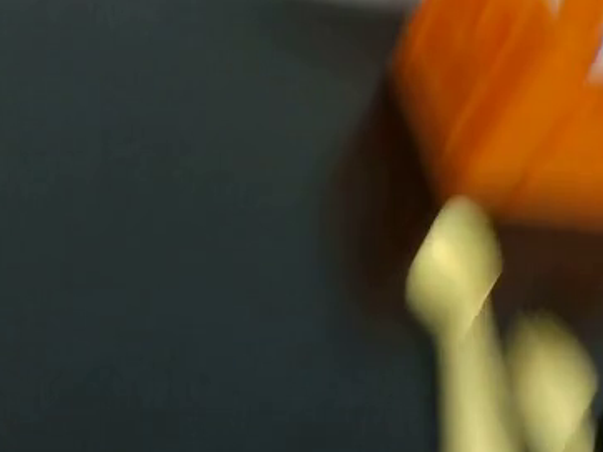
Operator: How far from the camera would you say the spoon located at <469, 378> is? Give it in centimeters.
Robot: Around 45.4 cm
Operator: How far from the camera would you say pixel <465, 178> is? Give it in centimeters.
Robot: Around 52.0 cm
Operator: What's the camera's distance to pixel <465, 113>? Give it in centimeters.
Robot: Around 51.9 cm
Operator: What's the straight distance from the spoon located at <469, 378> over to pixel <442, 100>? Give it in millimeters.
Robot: Around 165 mm
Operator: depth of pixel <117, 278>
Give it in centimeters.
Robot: Around 43.2 cm
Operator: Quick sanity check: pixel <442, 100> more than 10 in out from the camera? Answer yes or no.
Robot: Yes
